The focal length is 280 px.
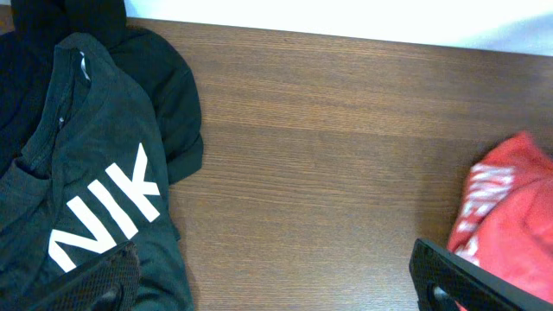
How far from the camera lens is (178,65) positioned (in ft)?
1.284

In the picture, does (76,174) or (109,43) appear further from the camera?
(109,43)

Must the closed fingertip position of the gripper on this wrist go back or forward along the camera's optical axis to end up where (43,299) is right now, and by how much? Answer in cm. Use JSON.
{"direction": "back", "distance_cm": 3.6}

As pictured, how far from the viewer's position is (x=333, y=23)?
401 mm

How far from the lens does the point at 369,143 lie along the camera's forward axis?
0.399 metres

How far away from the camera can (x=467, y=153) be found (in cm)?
40.7

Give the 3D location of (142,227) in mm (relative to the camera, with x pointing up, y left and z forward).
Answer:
(-87, 163, 338)

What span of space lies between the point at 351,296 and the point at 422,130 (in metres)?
0.252

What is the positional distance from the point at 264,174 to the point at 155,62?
21.6cm

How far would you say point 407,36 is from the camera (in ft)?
1.371

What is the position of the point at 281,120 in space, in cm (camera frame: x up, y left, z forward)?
(5.0, -0.6, 39.7)

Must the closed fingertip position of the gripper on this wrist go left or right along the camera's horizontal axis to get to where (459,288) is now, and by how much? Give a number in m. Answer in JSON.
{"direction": "right", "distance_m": 0.048}

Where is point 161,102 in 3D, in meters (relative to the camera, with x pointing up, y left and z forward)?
(0.072, 0.155, 0.373)

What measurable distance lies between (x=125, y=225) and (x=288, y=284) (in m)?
0.213

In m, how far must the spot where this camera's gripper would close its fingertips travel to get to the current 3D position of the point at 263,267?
0.286

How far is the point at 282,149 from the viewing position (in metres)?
0.389

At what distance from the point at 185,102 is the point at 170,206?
13.9 centimetres

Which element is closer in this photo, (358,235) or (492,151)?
(358,235)

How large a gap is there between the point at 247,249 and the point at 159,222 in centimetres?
11.5

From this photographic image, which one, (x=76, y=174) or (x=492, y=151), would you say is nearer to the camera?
(x=76, y=174)

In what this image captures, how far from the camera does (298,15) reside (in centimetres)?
38.7

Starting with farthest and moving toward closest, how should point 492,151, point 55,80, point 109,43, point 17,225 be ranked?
point 492,151 → point 109,43 → point 55,80 → point 17,225

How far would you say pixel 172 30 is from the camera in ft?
1.345

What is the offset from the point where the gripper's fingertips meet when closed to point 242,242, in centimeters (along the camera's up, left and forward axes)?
(-7.8, 4.4, 26.8)

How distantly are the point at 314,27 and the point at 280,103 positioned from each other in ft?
0.409

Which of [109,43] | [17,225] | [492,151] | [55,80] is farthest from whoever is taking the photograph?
[492,151]

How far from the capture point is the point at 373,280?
0.366 m
